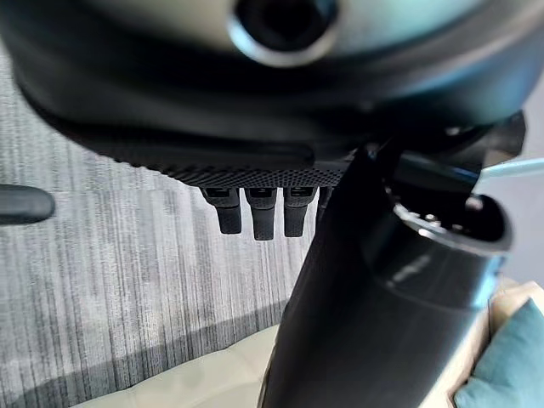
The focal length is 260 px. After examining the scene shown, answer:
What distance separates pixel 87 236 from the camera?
513mm

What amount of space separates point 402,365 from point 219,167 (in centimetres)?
7.2

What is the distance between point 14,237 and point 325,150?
0.629 m

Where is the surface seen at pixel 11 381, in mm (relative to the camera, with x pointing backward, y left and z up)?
(-417, 458, -281)

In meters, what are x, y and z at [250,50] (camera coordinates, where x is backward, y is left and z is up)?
(-0.046, 0.006, 0.029)

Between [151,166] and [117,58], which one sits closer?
[117,58]

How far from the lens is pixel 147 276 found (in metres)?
0.558

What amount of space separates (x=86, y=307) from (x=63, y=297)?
4.3 cm

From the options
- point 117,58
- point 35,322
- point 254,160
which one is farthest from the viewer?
point 35,322

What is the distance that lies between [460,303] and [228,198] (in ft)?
0.344

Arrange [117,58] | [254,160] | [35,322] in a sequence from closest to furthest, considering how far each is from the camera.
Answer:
1. [117,58]
2. [254,160]
3. [35,322]

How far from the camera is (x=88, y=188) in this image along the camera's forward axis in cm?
52.1

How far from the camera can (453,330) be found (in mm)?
60

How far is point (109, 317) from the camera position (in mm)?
506

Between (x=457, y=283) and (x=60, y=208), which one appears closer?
(x=457, y=283)

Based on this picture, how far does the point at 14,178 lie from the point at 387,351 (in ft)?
2.192

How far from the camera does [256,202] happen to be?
136 mm

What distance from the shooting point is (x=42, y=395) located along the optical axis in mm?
429

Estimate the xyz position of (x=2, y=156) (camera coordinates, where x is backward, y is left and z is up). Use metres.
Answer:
(-0.461, 0.511, 0.104)

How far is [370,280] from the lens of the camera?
2.37 inches

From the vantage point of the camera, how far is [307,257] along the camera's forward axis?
0.084m

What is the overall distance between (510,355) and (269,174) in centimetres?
90.6

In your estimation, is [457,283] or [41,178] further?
[41,178]
